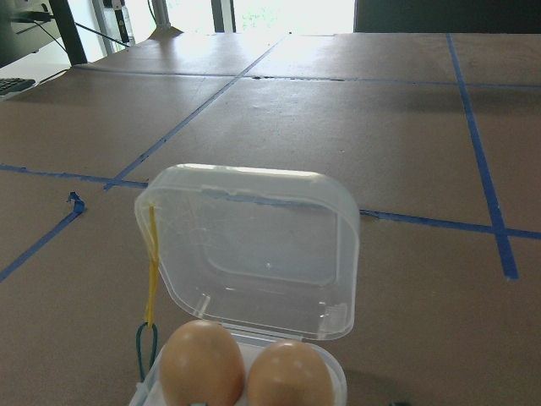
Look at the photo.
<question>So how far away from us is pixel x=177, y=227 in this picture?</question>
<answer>Roughly 19.6 cm</answer>
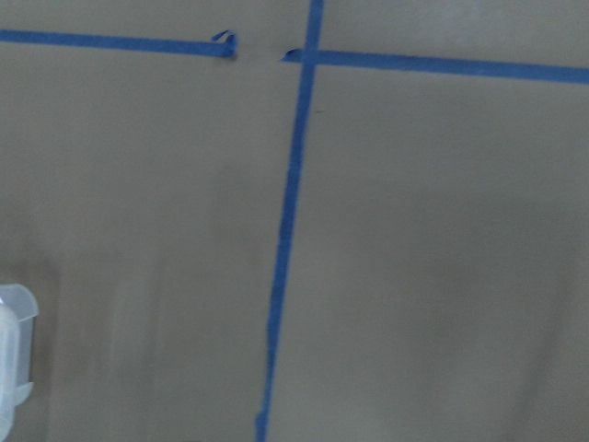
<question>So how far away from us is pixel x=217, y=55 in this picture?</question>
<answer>Roughly 30.9 cm</answer>
